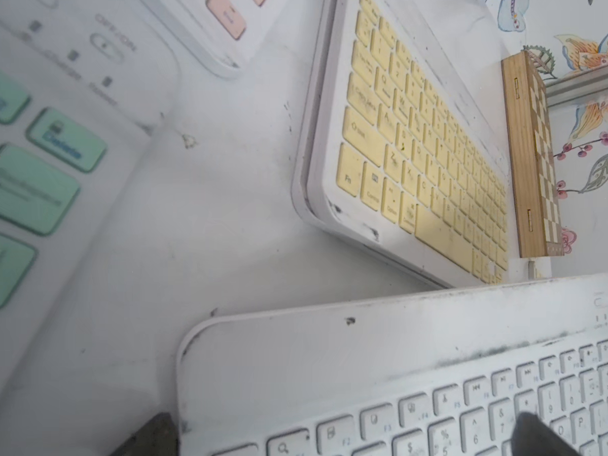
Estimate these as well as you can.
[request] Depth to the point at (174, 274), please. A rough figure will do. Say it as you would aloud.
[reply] Eleven centimetres
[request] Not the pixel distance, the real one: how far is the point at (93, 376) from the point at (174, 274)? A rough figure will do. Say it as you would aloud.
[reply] Three centimetres
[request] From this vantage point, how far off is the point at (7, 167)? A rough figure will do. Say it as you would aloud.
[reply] Eight centimetres
